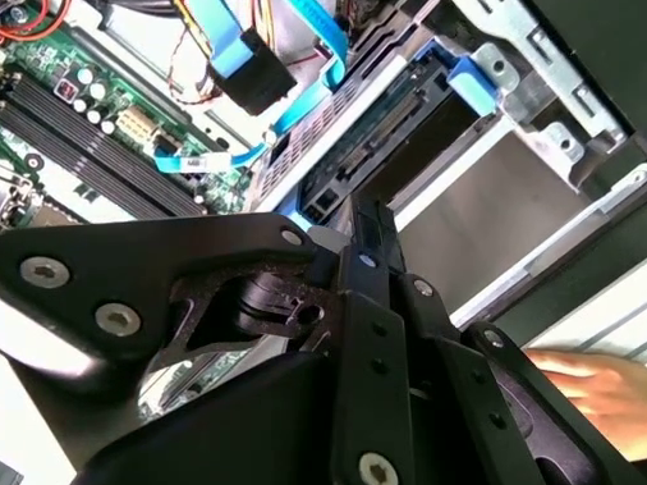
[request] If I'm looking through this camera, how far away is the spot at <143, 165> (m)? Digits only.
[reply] 0.313
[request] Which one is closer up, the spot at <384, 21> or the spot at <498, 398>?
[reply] spot at <498, 398>
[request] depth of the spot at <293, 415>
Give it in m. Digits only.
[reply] 0.075
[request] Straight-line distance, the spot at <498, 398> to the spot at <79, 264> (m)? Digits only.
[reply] 0.073
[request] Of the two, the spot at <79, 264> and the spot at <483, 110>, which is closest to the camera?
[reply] spot at <79, 264>
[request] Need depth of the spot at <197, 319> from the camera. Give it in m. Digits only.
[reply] 0.098
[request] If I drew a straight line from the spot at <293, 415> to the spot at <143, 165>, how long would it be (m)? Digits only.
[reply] 0.270
